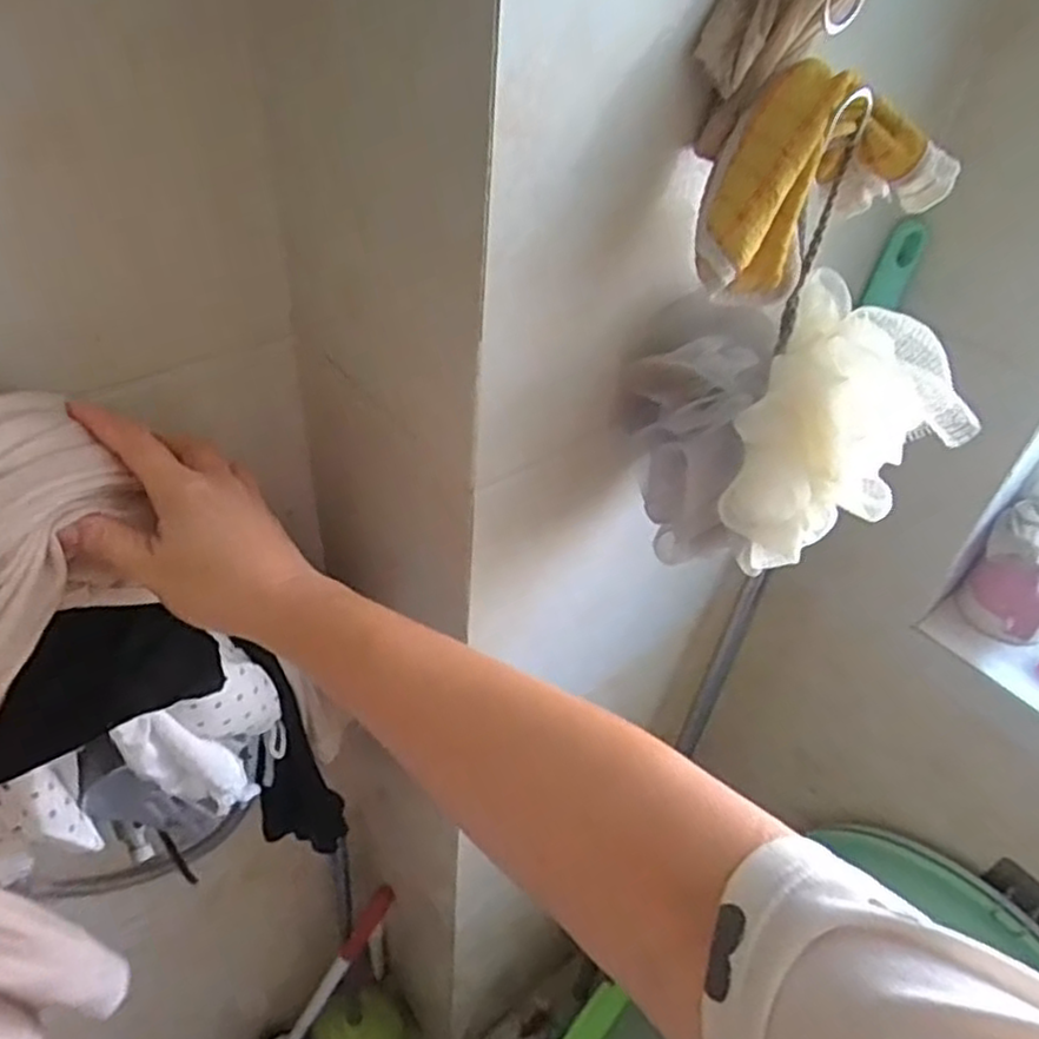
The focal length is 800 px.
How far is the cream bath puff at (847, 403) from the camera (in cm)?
44.6
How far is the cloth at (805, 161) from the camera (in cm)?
39.4
